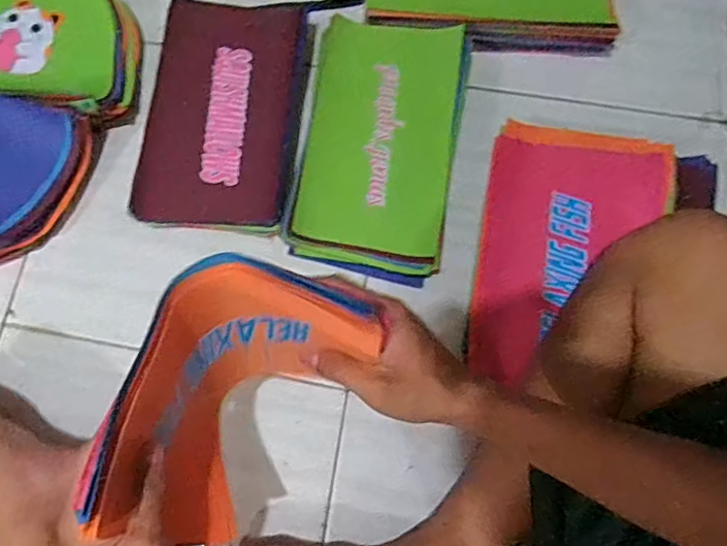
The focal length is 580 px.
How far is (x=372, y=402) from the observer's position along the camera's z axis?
1.360 feet

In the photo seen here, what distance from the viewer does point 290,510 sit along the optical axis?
1.904ft

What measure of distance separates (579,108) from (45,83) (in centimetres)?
66.4

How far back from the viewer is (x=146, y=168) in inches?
25.19

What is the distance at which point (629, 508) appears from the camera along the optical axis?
0.460 meters

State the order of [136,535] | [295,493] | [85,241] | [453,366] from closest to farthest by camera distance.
1. [136,535]
2. [453,366]
3. [295,493]
4. [85,241]

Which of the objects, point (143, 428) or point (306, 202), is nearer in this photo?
point (143, 428)

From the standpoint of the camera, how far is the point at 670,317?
51.7 centimetres

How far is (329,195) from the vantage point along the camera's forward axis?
2.141 feet

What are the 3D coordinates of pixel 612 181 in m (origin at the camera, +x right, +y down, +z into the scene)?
(0.270, -0.100, 0.680)

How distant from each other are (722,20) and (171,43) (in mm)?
705

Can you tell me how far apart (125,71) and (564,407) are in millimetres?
625

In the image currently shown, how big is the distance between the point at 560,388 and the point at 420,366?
18.0 centimetres

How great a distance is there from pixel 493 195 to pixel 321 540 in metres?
0.417

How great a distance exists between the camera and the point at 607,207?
2.222 feet

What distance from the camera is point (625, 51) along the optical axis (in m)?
0.828

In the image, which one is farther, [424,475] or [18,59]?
[18,59]

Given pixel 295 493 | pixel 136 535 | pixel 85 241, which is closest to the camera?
pixel 136 535

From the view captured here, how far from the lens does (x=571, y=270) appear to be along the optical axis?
65.8 cm

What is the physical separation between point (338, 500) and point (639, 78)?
2.181 feet

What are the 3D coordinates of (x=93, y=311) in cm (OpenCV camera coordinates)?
(-31.4, 4.4, 63.8)

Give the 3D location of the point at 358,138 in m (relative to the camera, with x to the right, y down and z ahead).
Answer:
(-0.009, -0.156, 0.686)
